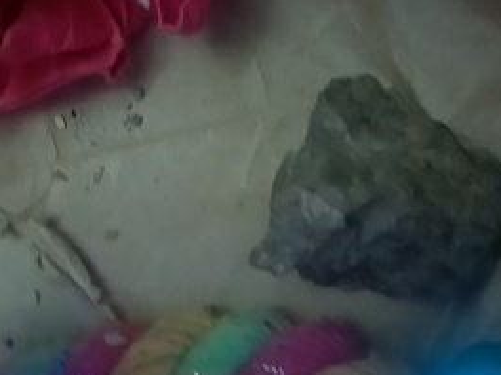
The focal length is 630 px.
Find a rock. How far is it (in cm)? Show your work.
Location: (389, 208)
Edge pixels: (287, 158), (495, 262)
Apparent size = √((495 − 287)² + (262 − 158)²) = 233 px
True size ≈ 3.4 cm
Depth = focal length × true size / apparent size = 630 × 3.4 / 233 = 9.2 cm
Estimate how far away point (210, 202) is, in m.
0.111
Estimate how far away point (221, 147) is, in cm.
11.2
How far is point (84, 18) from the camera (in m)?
0.097
